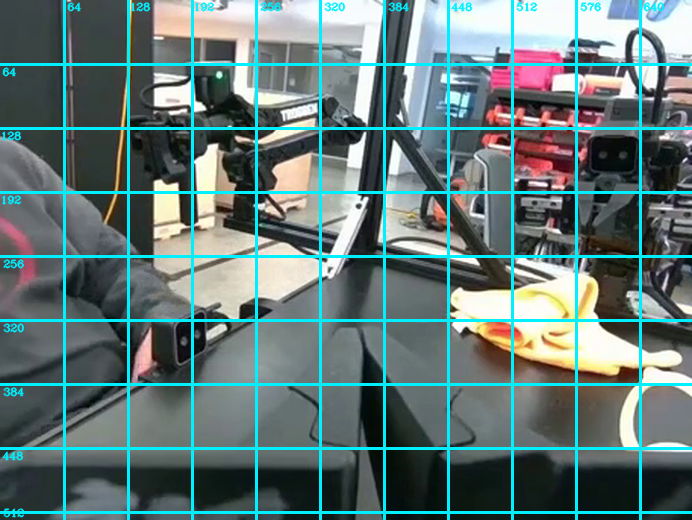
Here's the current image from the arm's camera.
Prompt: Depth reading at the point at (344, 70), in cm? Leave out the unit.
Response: 460

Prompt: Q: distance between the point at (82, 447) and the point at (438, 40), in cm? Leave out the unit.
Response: 519

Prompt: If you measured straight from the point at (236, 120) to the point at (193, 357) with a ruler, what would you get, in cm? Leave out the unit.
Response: 49

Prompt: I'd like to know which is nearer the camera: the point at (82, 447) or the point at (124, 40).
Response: point at (82, 447)

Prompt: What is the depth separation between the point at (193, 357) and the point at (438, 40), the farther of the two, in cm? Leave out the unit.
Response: 442

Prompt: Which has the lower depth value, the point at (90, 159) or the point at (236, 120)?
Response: point at (236, 120)

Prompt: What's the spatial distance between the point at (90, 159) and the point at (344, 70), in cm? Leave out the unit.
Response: 290

